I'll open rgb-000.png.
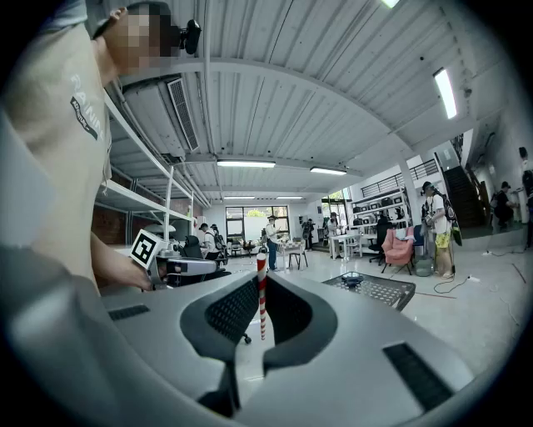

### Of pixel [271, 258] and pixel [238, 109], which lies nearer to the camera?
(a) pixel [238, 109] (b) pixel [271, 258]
a

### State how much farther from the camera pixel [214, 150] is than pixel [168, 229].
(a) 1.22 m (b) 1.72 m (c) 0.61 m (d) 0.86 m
d

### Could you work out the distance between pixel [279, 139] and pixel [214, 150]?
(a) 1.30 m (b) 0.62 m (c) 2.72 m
a

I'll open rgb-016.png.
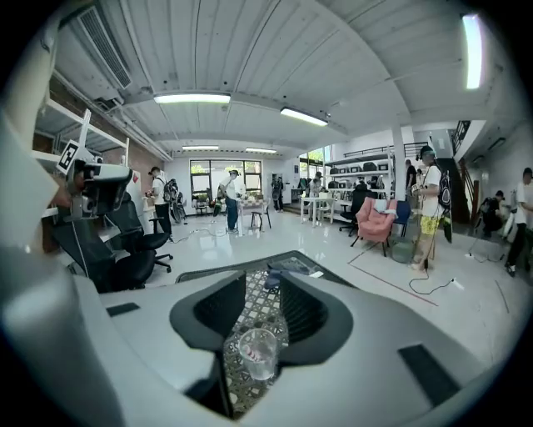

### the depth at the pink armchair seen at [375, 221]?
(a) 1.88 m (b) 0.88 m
a

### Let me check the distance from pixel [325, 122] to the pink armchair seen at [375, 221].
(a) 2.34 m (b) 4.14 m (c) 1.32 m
a

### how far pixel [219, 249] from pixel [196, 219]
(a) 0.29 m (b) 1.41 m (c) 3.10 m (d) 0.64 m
c

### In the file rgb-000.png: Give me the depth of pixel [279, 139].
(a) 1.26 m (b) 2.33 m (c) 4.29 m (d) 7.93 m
b

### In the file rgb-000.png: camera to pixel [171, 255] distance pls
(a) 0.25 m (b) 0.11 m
a

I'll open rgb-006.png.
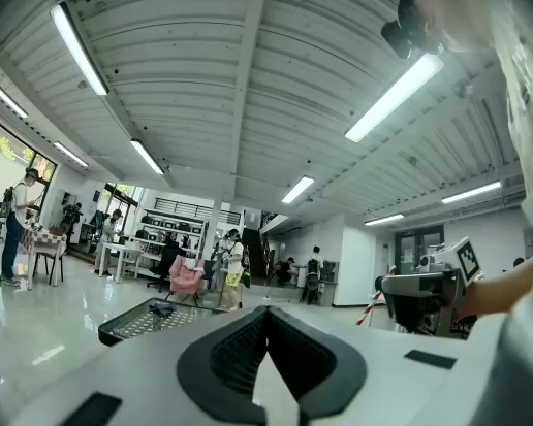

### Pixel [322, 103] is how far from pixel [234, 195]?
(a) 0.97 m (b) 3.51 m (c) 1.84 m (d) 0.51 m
b

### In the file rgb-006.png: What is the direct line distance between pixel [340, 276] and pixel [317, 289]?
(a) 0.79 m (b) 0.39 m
a

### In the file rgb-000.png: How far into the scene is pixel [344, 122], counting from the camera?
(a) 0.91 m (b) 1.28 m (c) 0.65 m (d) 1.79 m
d

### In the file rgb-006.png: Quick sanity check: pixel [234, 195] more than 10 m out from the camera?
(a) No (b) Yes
a

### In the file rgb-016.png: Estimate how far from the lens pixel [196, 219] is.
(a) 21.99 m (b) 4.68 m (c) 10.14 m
b

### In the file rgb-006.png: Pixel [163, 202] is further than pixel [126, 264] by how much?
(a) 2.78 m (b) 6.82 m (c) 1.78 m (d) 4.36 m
a

